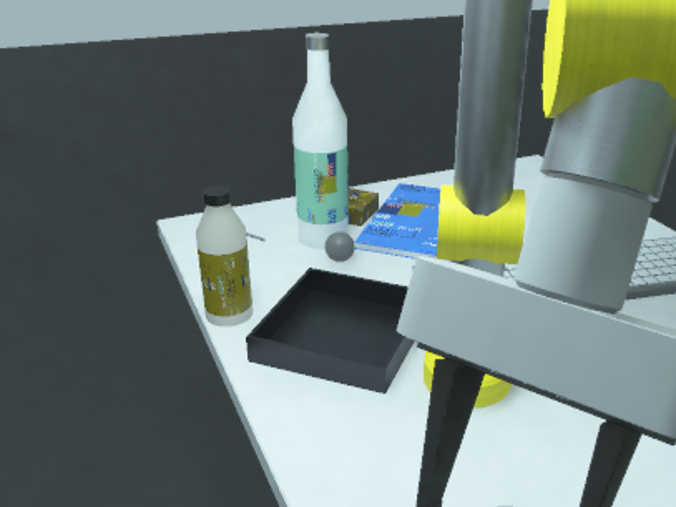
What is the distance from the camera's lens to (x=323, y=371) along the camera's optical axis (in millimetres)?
804

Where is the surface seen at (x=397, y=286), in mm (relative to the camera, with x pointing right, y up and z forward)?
(76, -42, 913)

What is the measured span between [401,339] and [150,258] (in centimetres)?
170.7

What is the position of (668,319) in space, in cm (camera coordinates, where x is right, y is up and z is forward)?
(42.1, -8.5, 89.1)

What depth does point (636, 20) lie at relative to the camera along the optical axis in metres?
0.294

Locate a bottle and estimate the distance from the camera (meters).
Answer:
(223, 261), 0.861 meters

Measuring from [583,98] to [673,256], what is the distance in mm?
782

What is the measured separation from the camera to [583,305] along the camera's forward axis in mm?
314

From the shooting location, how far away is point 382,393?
2.572 feet

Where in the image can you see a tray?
[334,328]

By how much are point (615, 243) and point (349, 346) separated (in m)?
0.568

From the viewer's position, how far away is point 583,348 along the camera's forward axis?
30.6cm

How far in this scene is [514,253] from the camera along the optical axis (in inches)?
26.54

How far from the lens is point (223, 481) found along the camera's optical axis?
1536 millimetres

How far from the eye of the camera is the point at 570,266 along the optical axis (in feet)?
1.027
